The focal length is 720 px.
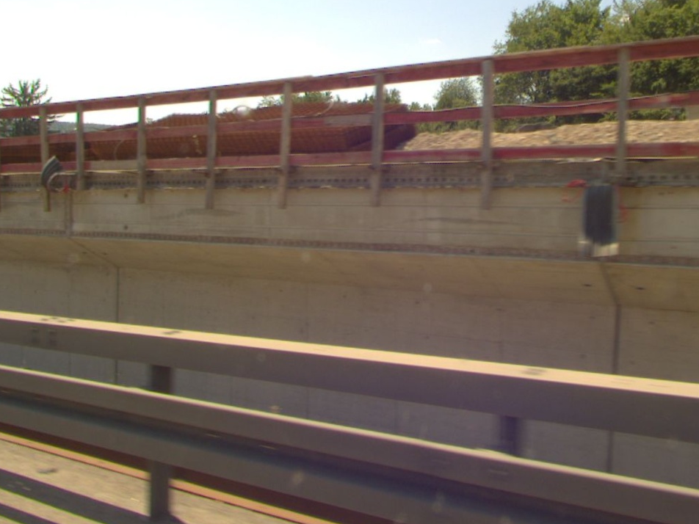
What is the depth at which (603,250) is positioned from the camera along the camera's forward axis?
771cm

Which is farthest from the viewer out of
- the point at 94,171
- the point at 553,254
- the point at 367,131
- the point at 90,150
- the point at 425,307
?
the point at 90,150

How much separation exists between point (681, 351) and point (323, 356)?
5.63 metres

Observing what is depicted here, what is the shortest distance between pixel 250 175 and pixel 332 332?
279 centimetres

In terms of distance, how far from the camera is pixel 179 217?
12.2m

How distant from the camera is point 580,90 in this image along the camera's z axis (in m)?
62.7

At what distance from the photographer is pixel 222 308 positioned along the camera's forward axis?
43.9 feet

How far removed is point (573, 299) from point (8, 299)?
13432mm

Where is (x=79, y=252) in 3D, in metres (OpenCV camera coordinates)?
(-5.38, -0.19, 14.91)

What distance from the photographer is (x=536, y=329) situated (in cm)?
989

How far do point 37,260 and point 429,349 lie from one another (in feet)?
32.8

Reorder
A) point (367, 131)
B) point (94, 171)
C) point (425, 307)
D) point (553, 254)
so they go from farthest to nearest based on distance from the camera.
point (94, 171) > point (367, 131) > point (425, 307) > point (553, 254)

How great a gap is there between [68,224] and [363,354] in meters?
6.38

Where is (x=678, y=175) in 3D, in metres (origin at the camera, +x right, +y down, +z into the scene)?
(3.64, -0.92, 7.68)

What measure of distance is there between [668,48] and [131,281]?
11.0m

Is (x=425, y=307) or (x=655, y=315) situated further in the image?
(x=425, y=307)

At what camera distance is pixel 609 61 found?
7.97 m

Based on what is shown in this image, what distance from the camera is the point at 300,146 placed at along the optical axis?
11972 millimetres

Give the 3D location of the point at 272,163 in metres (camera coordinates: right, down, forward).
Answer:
(-1.14, -1.43, 10.89)

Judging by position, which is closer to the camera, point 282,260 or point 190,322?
point 282,260

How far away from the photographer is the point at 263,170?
11.2 meters

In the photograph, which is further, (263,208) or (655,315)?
(263,208)

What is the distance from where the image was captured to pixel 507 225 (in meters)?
8.87
